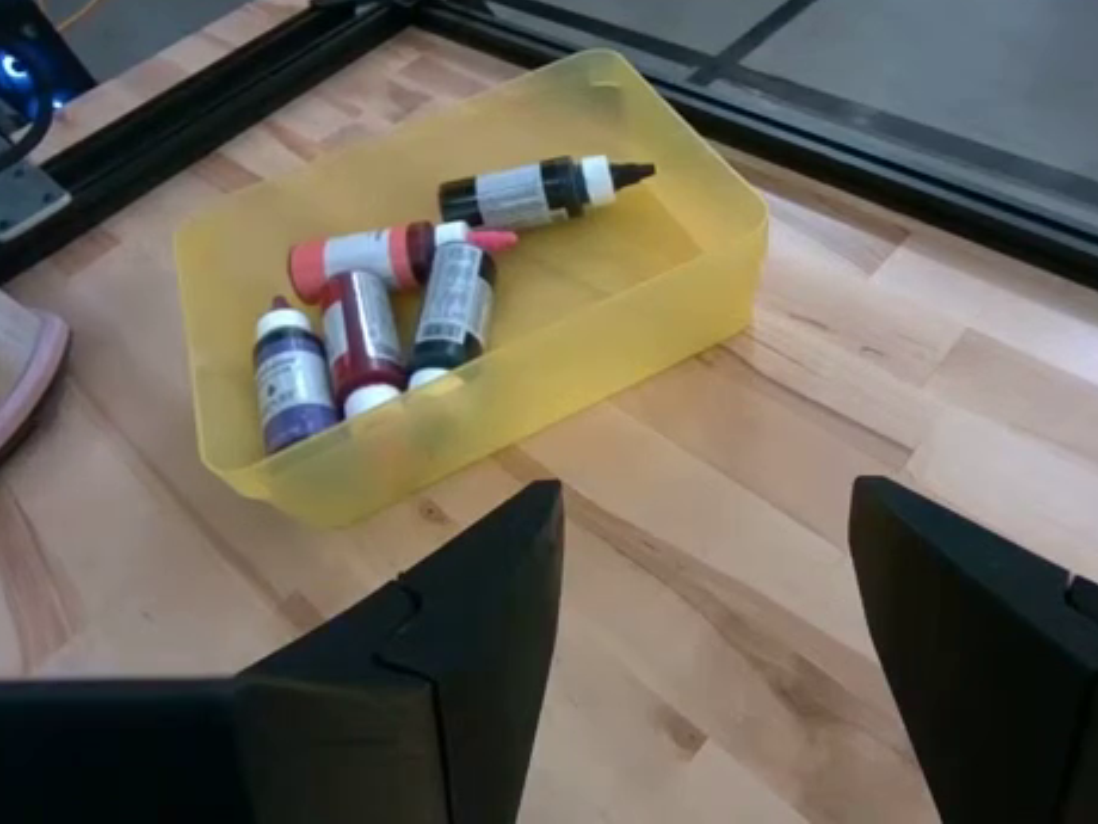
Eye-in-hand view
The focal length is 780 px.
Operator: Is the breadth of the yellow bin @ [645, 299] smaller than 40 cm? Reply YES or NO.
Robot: YES.
